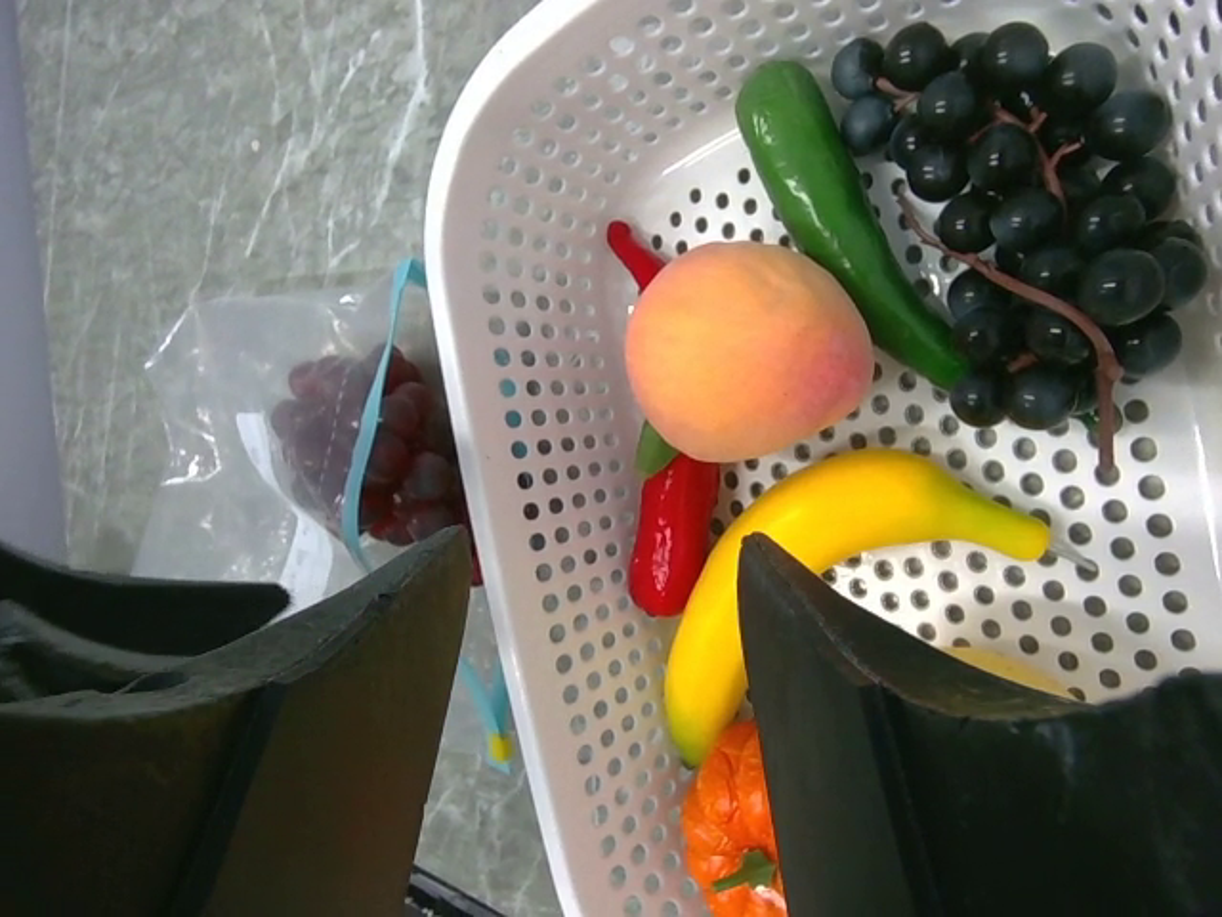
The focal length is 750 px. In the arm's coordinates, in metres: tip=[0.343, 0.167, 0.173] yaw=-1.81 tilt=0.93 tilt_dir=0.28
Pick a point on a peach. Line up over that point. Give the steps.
Peach: pixel (749, 342)
Where the gripper would land: (820, 476)
Offset right in the image ≈ -0.006 m
Offset up in the image ≈ 0.043 m
Image right, in the arm's axes = (cos(yaw), sin(yaw)) = (cos(-1.81), sin(-1.81)) = (-0.237, -0.972)
Image up, in the arm's axes = (-sin(yaw), cos(yaw)) = (0.972, -0.237)
Move = offset right × image right + offset up × image up = -0.006 × (-0.237, -0.972) + 0.043 × (0.972, -0.237) = (0.043, -0.004) m
Target = tip + move = (0.343, 0.167) + (0.043, -0.004) = (0.386, 0.163) m
Length of the move = √(0.043² + (-0.004)²) = 0.043 m
Already lined up (within 0.02 m)? 0.043 ≥ 0.02, so no
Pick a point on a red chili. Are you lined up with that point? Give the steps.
Red chili: pixel (680, 495)
Where the gripper would land: (820, 476)
Offset right in the image ≈ -0.055 m
Offset up in the image ≈ -0.011 m
Image right, in the arm's axes = (cos(yaw), sin(yaw)) = (cos(-1.81), sin(-1.81)) = (-0.237, -0.972)
Image up, in the arm's axes = (-sin(yaw), cos(yaw)) = (0.972, -0.237)
Move = offset right × image right + offset up × image up = -0.055 × (-0.237, -0.972) + (-0.011) × (0.972, -0.237) = (0.002, 0.056) m
Target = tip + move = (0.343, 0.167) + (0.002, 0.056) = (0.345, 0.223) m
Length of the move = √(0.002² + 0.056²) = 0.056 m
Lined up (within 0.02 m)? 0.056 ≥ 0.02, so no
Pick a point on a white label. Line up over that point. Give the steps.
White label: pixel (312, 553)
Where the gripper would land: (820, 476)
Offset right in the image ≈ -0.334 m
Offset up in the image ≈ -0.076 m
Image right, in the arm's axes = (cos(yaw), sin(yaw)) = (cos(-1.81), sin(-1.81)) = (-0.237, -0.972)
Image up, in the arm's axes = (-sin(yaw), cos(yaw)) = (0.972, -0.237)
Move = offset right × image right + offset up × image up = -0.334 × (-0.237, -0.972) + (-0.076) × (0.972, -0.237) = (0.005, 0.343) m
Target = tip + move = (0.343, 0.167) + (0.005, 0.343) = (0.348, 0.510) m
Length of the move = √(0.005² + 0.343²) = 0.343 m
Already lined up (within 0.02 m)? 0.343 ≥ 0.02, so no
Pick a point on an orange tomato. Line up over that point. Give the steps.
Orange tomato: pixel (728, 816)
Where the gripper would land: (820, 476)
Offset right in the image ≈ -0.023 m
Offset up in the image ≈ -0.121 m
Image right, in the arm's axes = (cos(yaw), sin(yaw)) = (cos(-1.81), sin(-1.81)) = (-0.237, -0.972)
Image up, in the arm's axes = (-sin(yaw), cos(yaw)) = (0.972, -0.237)
Move = offset right × image right + offset up × image up = -0.023 × (-0.237, -0.972) + (-0.121) × (0.972, -0.237) = (-0.112, 0.051) m
Target = tip + move = (0.343, 0.167) + (-0.112, 0.051) = (0.231, 0.218) m
Length of the move = √((-0.112)² + 0.051²) = 0.123 m
Already lined up (within 0.02 m)? 0.123 ≥ 0.02, so no
